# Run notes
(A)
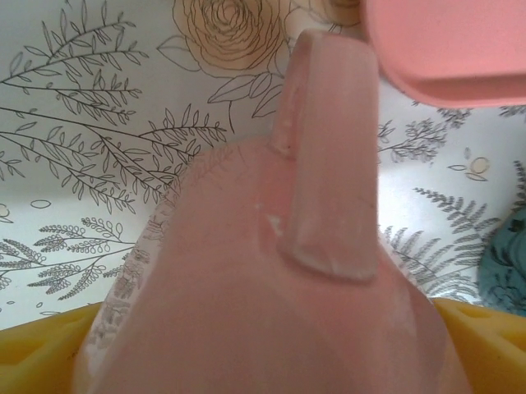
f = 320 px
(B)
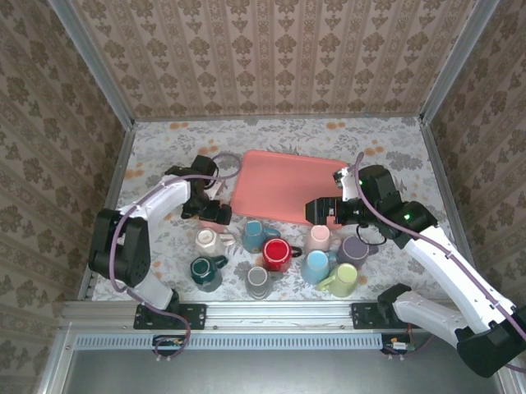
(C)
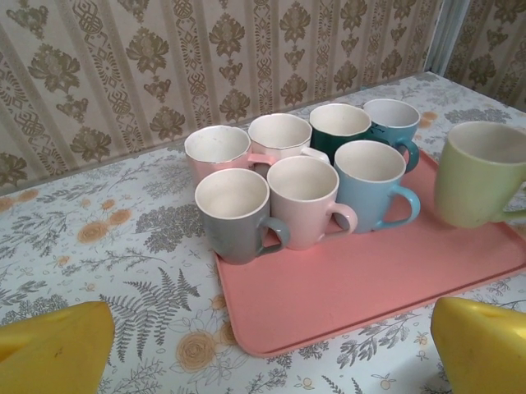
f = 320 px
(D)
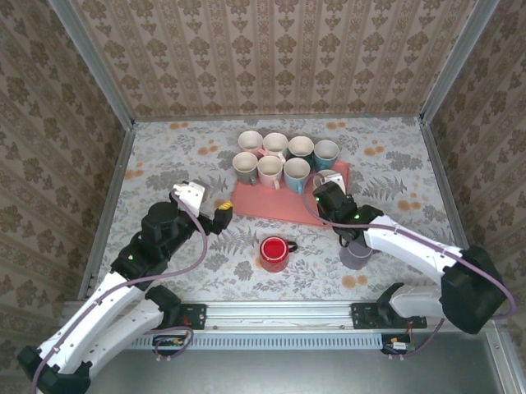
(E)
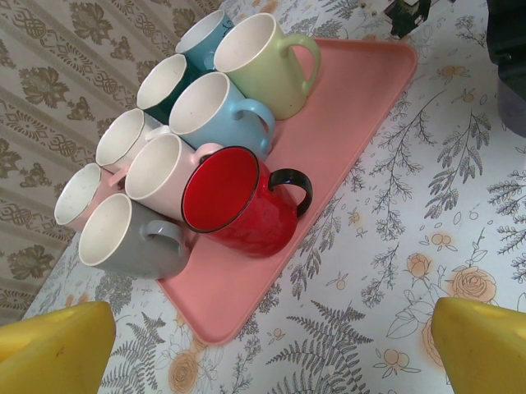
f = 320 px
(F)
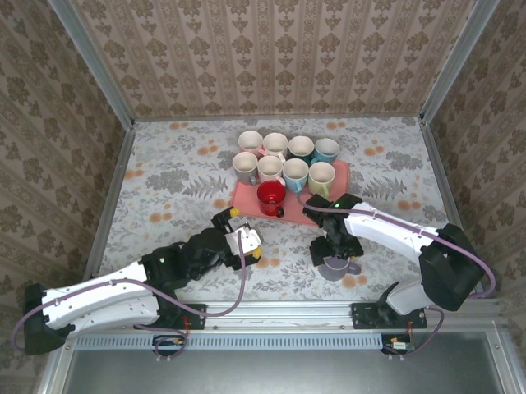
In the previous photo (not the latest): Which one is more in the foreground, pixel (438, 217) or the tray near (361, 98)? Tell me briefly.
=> pixel (438, 217)
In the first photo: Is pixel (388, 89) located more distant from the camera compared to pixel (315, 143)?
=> yep
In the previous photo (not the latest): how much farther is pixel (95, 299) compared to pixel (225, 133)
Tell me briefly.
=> About 5.0 inches.
